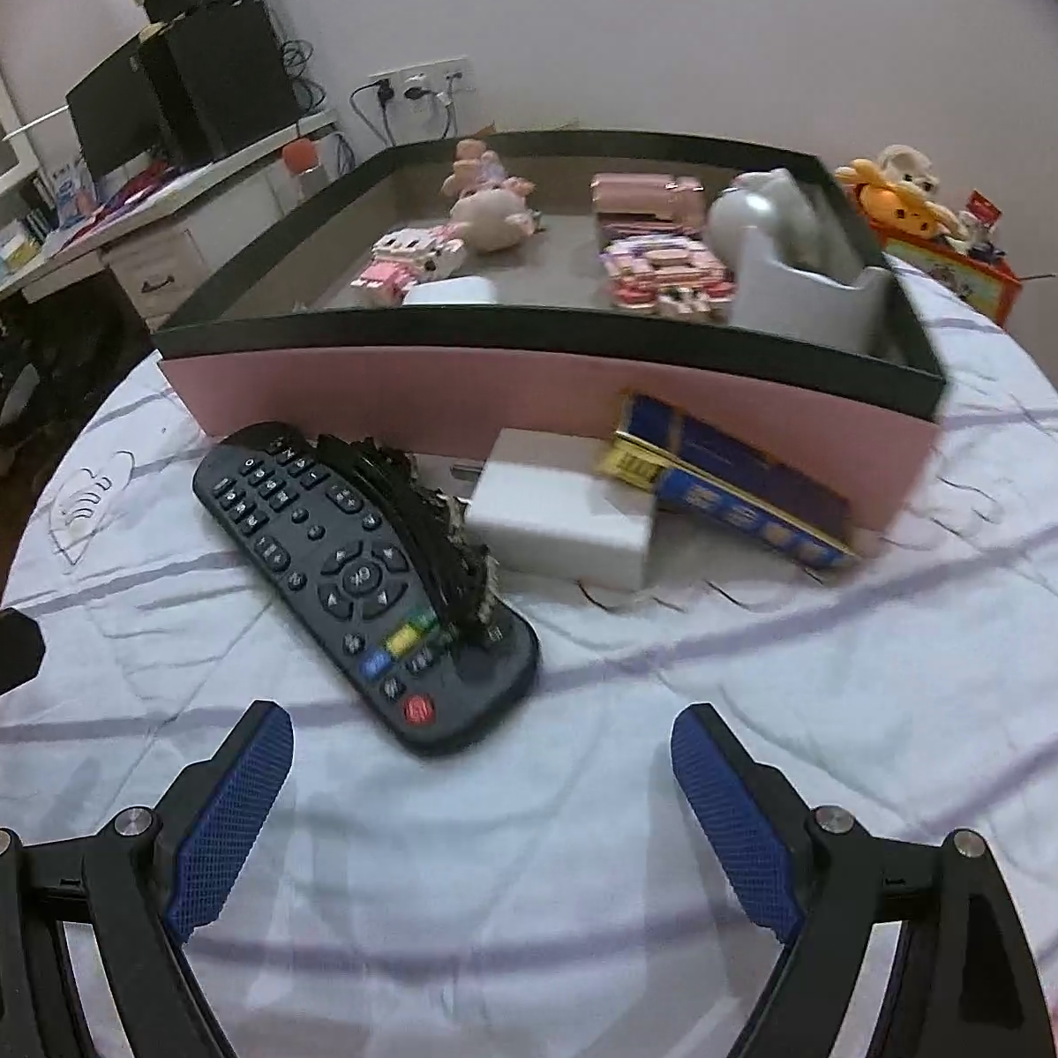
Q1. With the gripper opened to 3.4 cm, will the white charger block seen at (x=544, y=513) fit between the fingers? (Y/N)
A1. N.

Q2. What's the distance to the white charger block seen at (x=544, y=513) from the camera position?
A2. 14.4 cm.

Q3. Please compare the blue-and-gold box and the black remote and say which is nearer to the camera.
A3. The blue-and-gold box.

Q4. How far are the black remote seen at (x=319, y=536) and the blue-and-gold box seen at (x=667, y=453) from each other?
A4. 10.3 cm.

